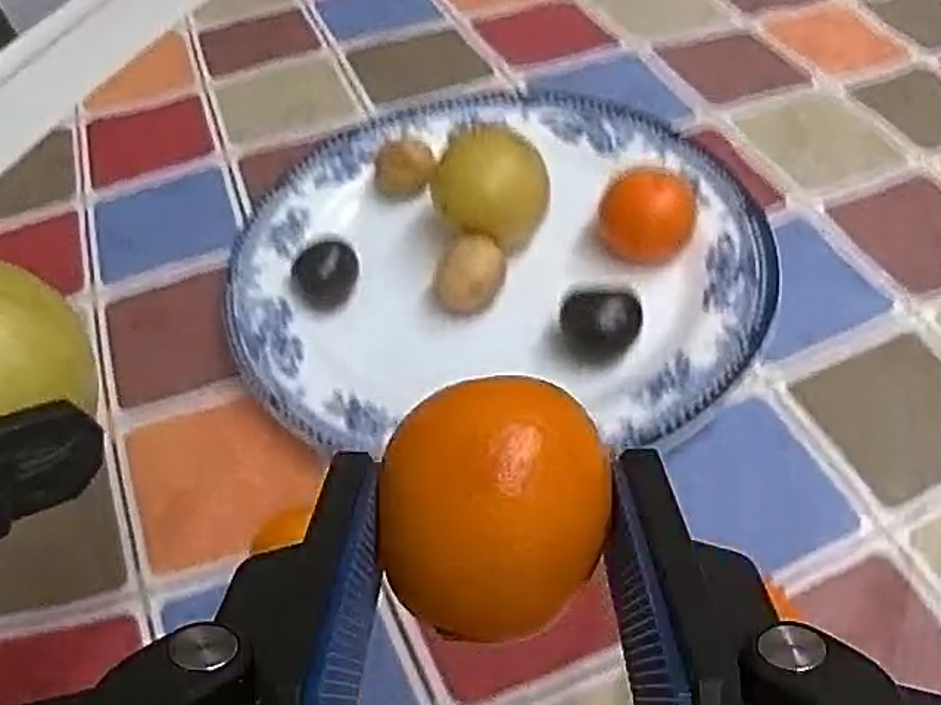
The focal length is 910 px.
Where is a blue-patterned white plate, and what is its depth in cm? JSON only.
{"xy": [345, 373], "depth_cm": 32.8}
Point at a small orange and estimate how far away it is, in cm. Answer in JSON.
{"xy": [492, 471], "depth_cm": 10.2}
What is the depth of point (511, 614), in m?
0.101
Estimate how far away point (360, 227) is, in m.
0.392
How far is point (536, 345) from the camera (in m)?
0.339
